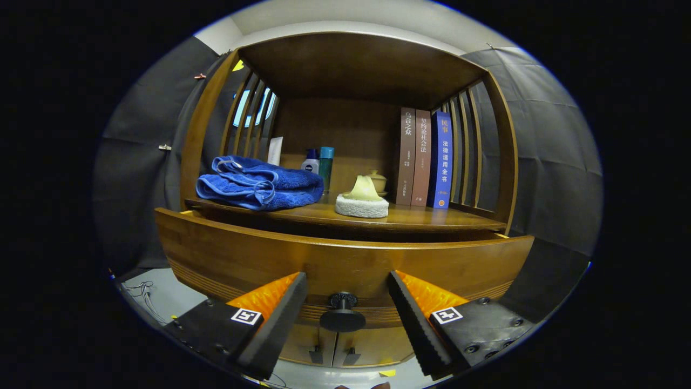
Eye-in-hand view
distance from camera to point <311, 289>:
137 mm
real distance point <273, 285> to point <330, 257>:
53 mm
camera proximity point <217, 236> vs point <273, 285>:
point <273, 285>
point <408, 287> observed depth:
108 mm
